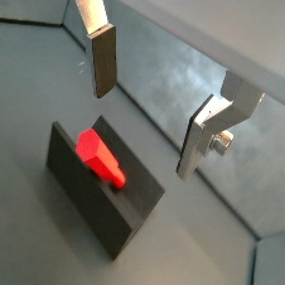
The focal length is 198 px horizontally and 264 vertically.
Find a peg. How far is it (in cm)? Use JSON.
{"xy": [100, 158], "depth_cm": 17.0}
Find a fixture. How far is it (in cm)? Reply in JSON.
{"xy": [97, 202], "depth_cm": 19.8}
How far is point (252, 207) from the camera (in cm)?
34.9
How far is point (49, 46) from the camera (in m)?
0.407
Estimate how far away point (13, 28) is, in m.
0.383
